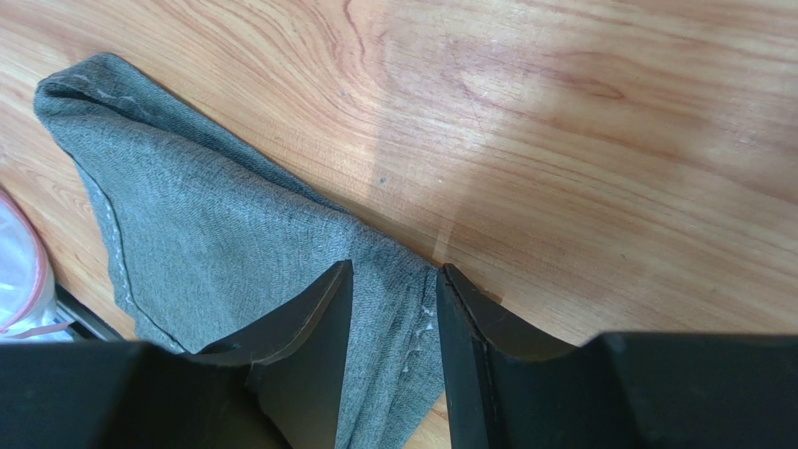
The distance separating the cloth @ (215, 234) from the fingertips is 0.121m.
